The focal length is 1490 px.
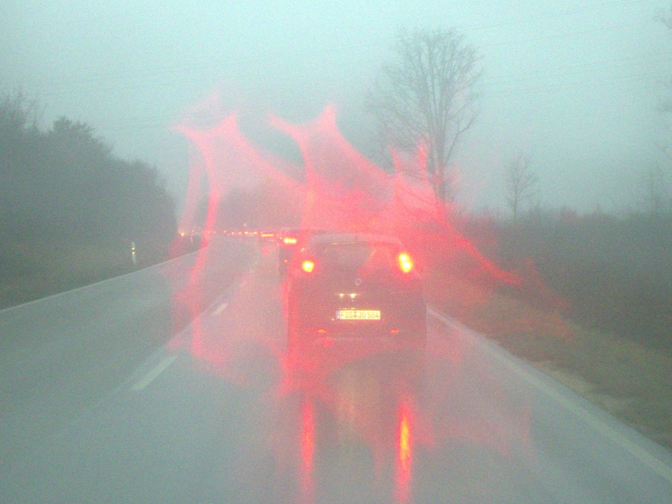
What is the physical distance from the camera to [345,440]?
16.6 m

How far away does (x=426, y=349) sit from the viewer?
54.6 feet

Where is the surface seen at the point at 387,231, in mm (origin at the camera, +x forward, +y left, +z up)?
(16752, -581, 222)

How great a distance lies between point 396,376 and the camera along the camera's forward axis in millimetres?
16664

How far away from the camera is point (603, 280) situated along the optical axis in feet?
120

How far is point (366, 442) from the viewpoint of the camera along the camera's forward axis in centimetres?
1673

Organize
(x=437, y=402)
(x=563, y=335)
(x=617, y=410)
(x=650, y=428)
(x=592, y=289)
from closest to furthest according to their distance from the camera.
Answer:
1. (x=650, y=428)
2. (x=617, y=410)
3. (x=437, y=402)
4. (x=563, y=335)
5. (x=592, y=289)

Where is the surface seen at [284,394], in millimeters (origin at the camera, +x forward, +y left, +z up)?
(16850, 580, -1598)

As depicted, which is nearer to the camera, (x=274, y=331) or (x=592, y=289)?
(x=274, y=331)

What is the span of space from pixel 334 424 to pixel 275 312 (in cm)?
142

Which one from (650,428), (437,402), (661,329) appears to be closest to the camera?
(650,428)

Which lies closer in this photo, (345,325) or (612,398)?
(612,398)

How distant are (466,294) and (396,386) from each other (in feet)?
4.26

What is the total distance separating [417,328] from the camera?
16810 mm

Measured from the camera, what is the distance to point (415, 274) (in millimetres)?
16951

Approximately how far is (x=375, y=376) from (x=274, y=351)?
3.85ft

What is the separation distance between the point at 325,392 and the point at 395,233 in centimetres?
194

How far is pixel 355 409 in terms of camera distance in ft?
54.9

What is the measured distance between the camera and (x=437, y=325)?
16.7 m

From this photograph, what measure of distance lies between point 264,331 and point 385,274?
150 cm

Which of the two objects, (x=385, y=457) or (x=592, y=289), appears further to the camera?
(x=592, y=289)

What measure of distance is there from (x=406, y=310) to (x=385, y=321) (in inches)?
10.5

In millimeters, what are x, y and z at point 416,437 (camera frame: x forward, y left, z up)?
(16737, -902, -2068)
